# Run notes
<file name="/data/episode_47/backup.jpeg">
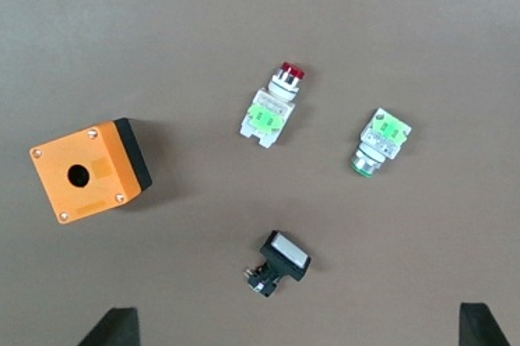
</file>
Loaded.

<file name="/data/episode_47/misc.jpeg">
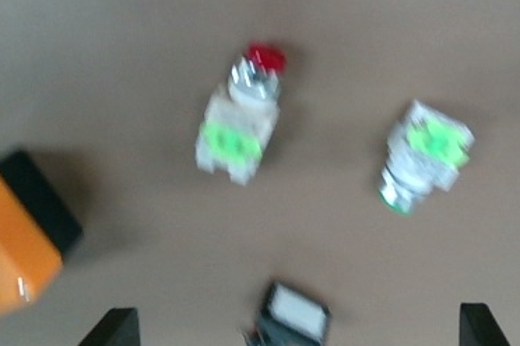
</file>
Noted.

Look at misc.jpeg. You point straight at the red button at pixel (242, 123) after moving 45 millimetres to the left and 43 millimetres up.
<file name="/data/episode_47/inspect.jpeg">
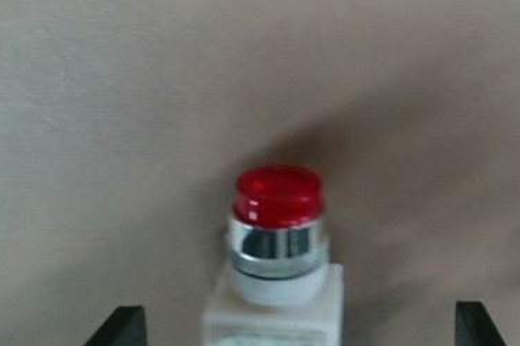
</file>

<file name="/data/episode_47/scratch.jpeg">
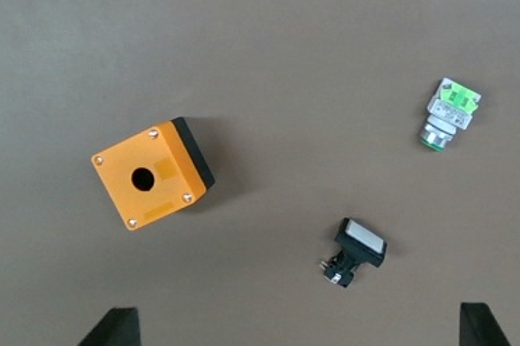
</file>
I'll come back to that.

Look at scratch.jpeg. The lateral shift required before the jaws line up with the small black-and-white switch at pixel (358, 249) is 30 millimetres to the right.
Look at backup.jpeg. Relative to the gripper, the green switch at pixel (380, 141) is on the right.
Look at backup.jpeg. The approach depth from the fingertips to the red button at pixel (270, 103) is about 363 millimetres.
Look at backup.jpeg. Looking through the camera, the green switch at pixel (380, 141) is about 522 millimetres away.
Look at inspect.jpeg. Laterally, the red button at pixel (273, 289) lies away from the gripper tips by 7 millimetres to the left.
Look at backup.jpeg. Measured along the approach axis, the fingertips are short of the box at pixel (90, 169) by 334 millimetres.
